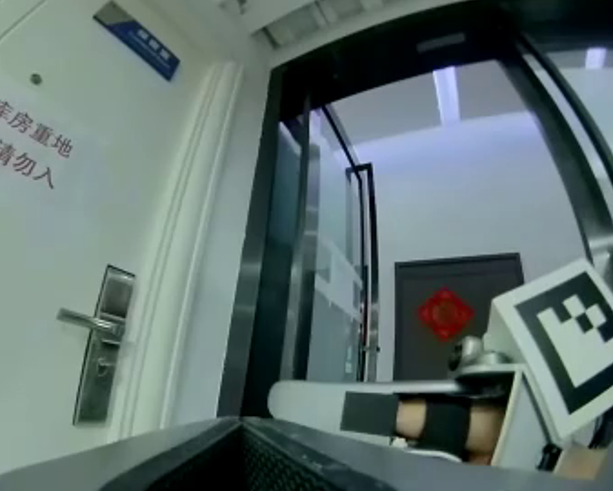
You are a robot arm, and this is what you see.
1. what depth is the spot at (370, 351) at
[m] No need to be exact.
1.31 m
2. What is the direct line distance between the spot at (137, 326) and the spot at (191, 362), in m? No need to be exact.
0.18 m
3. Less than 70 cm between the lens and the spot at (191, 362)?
yes
